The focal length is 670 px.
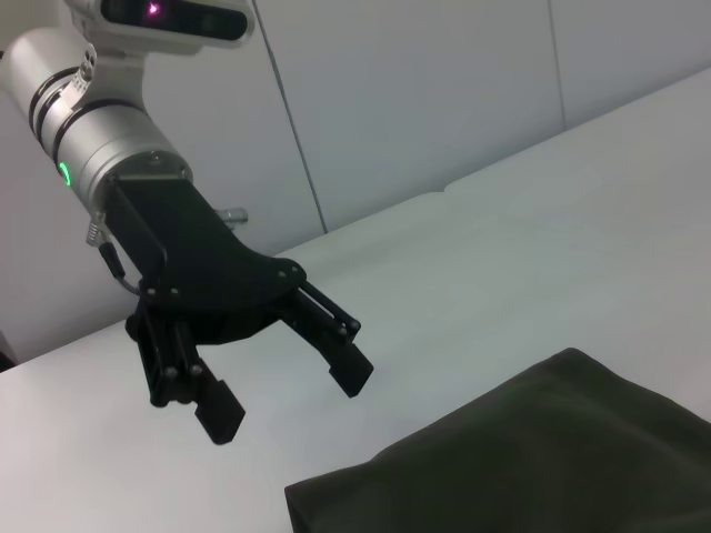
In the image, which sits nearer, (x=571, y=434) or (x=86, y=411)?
(x=571, y=434)

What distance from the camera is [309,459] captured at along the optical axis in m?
0.470

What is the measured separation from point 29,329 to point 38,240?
104 mm

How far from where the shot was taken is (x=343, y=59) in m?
0.807

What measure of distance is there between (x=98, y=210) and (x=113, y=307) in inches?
18.21

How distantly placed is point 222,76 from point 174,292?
502 millimetres

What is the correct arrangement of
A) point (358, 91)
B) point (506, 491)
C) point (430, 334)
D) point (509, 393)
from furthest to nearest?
1. point (358, 91)
2. point (430, 334)
3. point (509, 393)
4. point (506, 491)

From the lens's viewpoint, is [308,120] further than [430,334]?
Yes

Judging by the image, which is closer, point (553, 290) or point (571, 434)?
point (571, 434)

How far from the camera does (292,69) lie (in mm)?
786

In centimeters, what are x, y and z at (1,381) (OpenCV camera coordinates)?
(-38.2, 12.0, 72.0)

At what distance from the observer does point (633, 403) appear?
0.432 m

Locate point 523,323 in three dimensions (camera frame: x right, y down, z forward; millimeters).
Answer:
(131, 45, 549)

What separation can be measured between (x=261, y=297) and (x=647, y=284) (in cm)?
35.9

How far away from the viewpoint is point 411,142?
0.877 metres

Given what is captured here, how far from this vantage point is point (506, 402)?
0.461 meters

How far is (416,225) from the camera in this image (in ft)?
2.616

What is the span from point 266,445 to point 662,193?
0.472 m

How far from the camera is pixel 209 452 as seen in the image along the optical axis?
0.510 m

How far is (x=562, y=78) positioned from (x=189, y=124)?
1.690ft

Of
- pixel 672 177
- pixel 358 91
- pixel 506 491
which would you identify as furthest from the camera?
pixel 358 91

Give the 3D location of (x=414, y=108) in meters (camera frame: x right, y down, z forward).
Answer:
(0.067, -0.206, 0.864)

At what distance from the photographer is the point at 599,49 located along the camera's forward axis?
947 millimetres
